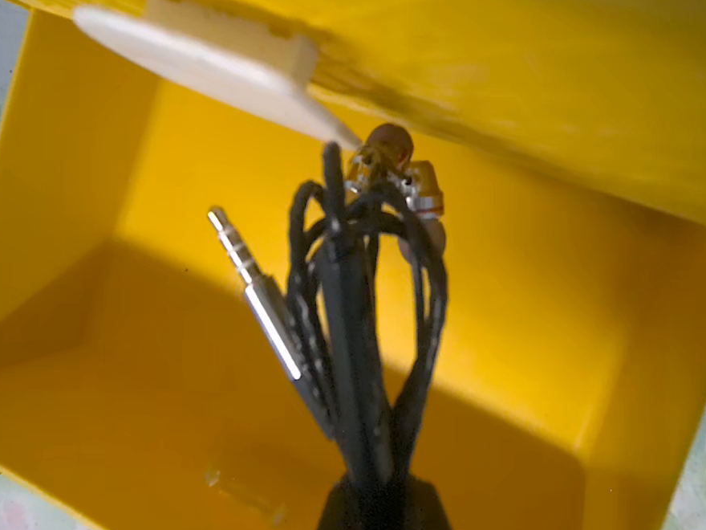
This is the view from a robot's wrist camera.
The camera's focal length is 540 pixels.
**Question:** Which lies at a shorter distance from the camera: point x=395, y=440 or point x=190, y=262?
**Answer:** point x=395, y=440

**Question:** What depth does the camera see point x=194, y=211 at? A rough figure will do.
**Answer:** 20 cm

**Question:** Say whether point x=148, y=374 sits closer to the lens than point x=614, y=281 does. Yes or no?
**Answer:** no

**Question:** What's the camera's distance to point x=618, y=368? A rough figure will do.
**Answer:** 16 cm

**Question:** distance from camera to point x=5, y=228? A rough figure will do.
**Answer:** 16 cm

